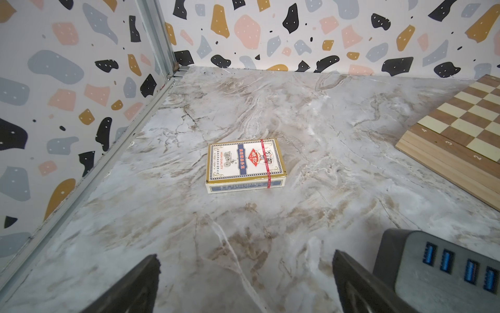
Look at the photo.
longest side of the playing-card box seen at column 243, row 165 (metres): 0.089
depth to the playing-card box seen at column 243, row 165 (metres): 0.205
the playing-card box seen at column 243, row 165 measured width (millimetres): 60
